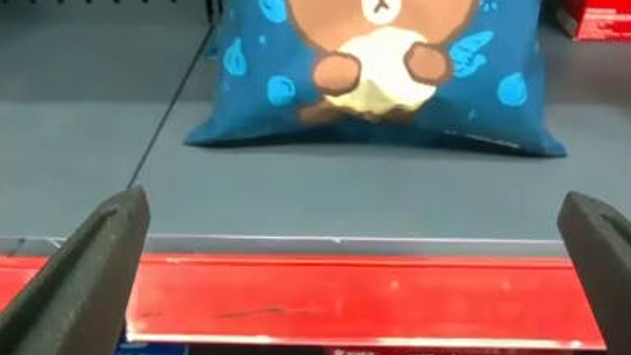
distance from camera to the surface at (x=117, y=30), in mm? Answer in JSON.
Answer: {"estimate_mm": 465}
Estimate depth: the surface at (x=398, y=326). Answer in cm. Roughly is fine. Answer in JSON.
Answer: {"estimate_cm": 25}
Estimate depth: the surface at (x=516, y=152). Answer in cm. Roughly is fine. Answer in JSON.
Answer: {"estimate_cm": 30}
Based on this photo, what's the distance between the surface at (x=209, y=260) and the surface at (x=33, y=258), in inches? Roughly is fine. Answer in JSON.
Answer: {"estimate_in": 3}
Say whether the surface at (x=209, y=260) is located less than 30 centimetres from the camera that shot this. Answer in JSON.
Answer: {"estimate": true}
